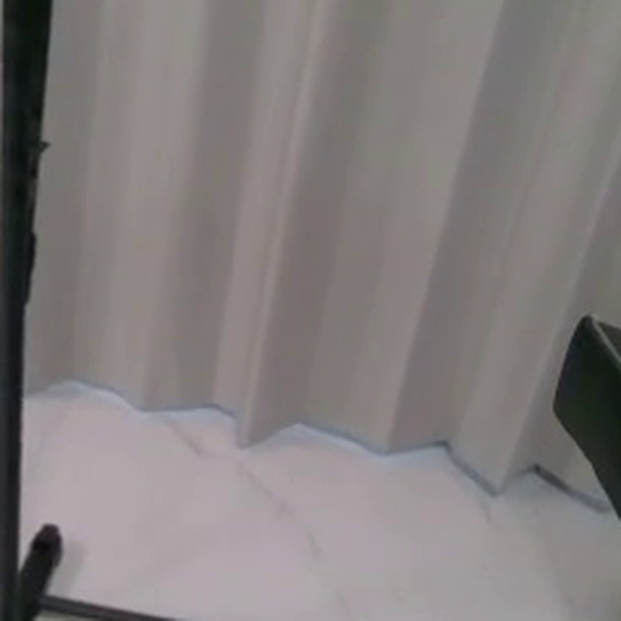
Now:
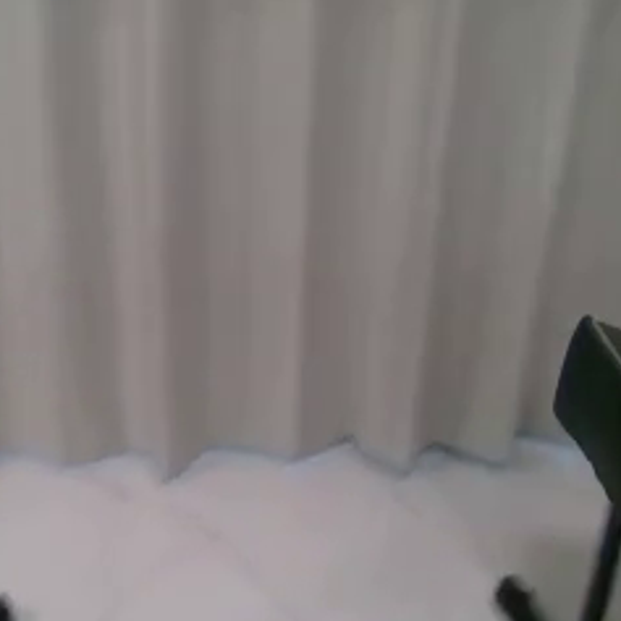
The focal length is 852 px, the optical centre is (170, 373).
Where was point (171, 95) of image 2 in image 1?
[334, 40]
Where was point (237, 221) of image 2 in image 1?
[376, 189]
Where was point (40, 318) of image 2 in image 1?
[150, 252]
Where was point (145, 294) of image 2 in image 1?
[263, 248]
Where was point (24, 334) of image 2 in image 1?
[131, 265]
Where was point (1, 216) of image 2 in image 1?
[130, 138]
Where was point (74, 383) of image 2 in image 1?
[171, 326]
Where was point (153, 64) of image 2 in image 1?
[322, 2]
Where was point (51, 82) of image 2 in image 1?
[209, 4]
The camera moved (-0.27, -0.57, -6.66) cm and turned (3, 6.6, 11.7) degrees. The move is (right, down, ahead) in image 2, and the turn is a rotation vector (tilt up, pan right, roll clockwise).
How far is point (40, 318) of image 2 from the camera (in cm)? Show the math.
In image 1: (150, 252)
Lens distortion: small
Corrected for the turn = (150, 252) rotated by (-3, -6.6, -11.7) degrees = (32, 313)
Disparity in x = 32 − 40 = -8 px, too small to triangulate
Estimated depth ≈ 141.1 cm
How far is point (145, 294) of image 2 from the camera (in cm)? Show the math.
In image 1: (263, 248)
Lens distortion: small
Corrected for the turn = (263, 248) rotated by (-3, -6.6, -11.7) degrees = (142, 287)
Disparity in y = 287 − 294 = -7 px, too small to triangulate
Estimated depth ≈ 139.4 cm
